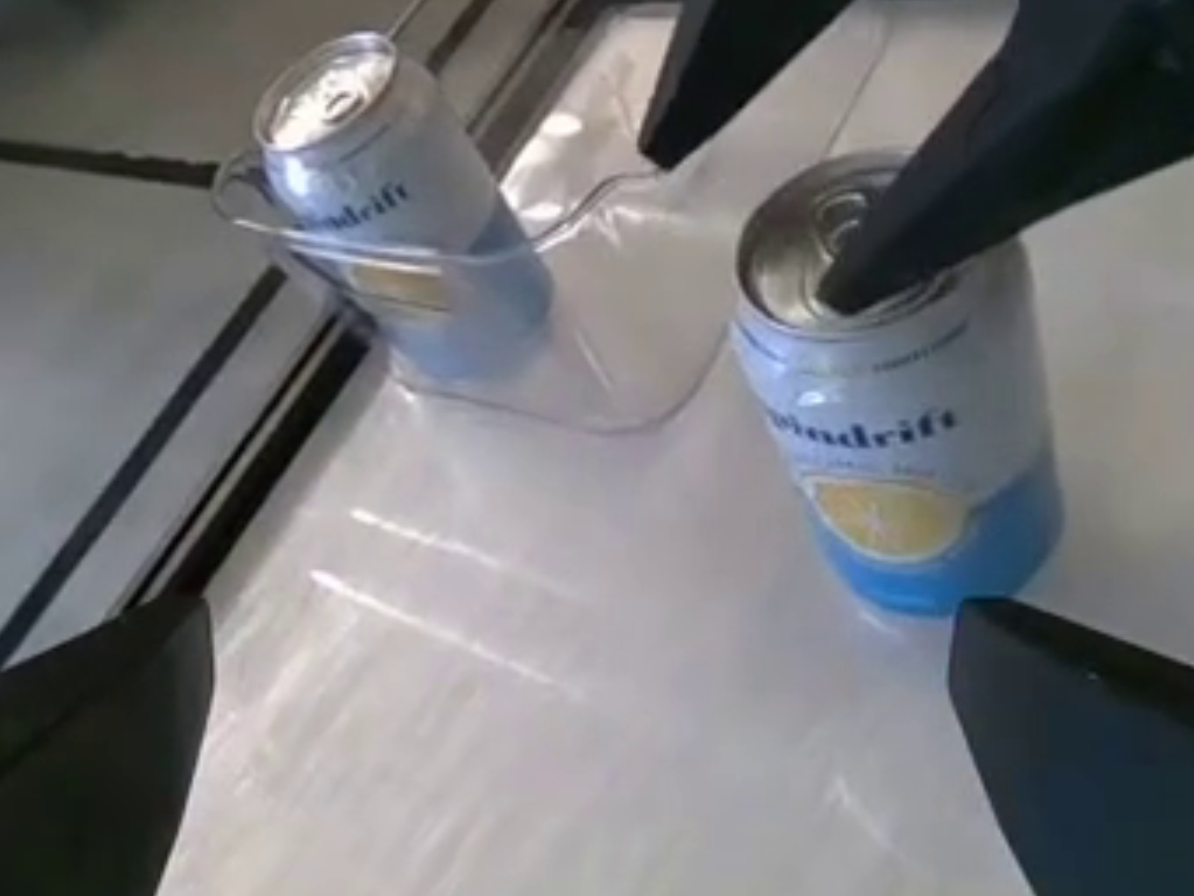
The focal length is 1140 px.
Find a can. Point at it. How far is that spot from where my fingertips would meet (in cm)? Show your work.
Where the fingertips would meet: at (599, 652), depth ≈ 11.0 cm
Can: at (894, 386), depth ≈ 24.0 cm
Ahead = object depth − fingertip depth = 24.0 − 11.0 = 13.0 cm
Right of the fingertips ≈ 7.5 cm
Down from the fingertips ≈ -3.3 cm
Distance = √(ahead² + right² + down²) = √(13.0² + 7.5² + (-3.3)²) = 15.4 cm
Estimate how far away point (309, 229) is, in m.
0.384
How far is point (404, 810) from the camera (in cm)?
35.6
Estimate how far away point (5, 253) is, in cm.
274.3
